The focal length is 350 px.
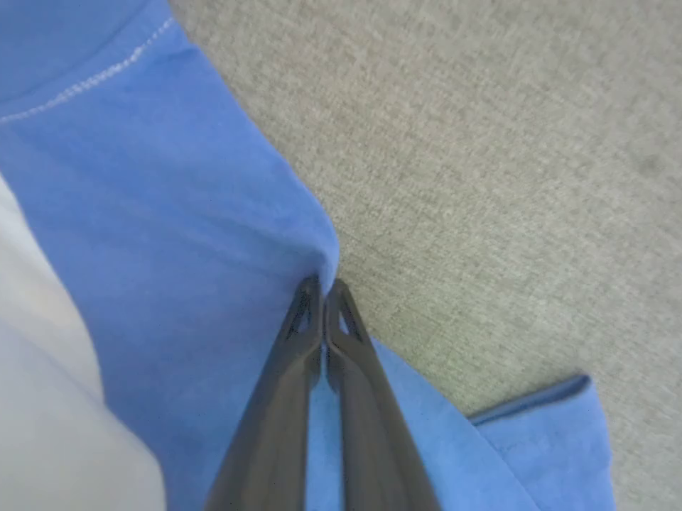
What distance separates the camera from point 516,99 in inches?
3.57

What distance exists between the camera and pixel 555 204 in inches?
3.77

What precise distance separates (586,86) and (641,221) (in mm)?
39

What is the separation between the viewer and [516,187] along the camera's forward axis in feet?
0.308

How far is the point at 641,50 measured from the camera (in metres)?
0.091

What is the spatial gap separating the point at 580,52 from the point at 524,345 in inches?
3.05

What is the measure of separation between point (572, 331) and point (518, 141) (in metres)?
0.055

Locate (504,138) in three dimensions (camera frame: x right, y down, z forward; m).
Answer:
(0.041, -0.030, 0.092)

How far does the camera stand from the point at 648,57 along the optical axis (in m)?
0.092

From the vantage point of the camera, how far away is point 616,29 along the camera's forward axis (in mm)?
90

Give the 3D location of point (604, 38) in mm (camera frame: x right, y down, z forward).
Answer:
(66, -54, 90)

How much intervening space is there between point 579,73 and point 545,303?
60 mm

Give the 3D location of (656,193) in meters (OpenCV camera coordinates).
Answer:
(0.085, -0.017, 0.099)

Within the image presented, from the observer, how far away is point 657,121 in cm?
9.5

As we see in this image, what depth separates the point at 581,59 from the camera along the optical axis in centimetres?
9.0

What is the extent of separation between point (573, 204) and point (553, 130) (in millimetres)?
20

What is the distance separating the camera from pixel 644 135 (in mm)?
96
